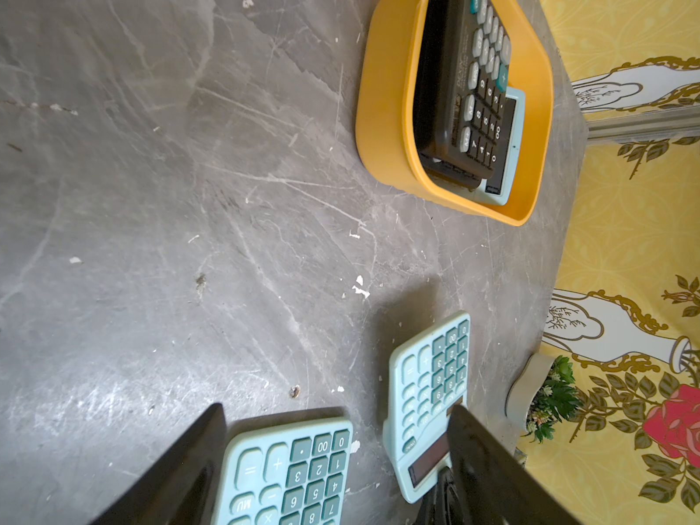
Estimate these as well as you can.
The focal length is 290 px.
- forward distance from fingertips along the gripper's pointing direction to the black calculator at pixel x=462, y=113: 17.3 cm
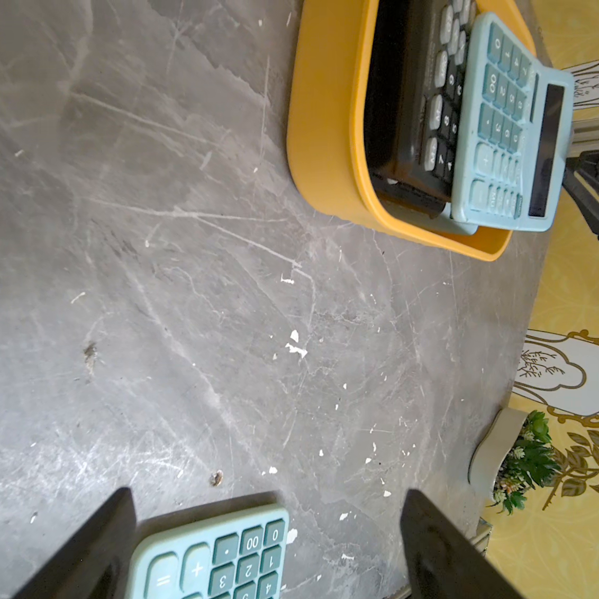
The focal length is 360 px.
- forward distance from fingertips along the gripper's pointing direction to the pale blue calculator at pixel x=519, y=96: 23.1 cm
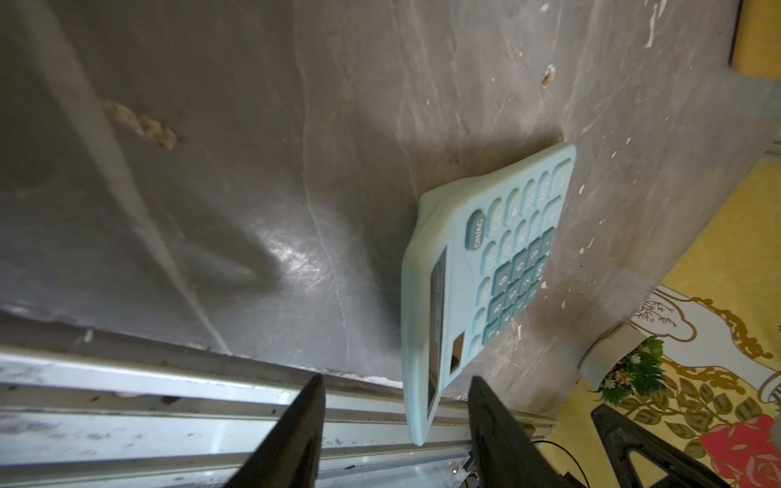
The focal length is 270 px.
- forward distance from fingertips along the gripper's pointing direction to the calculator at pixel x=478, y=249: 5.0 cm
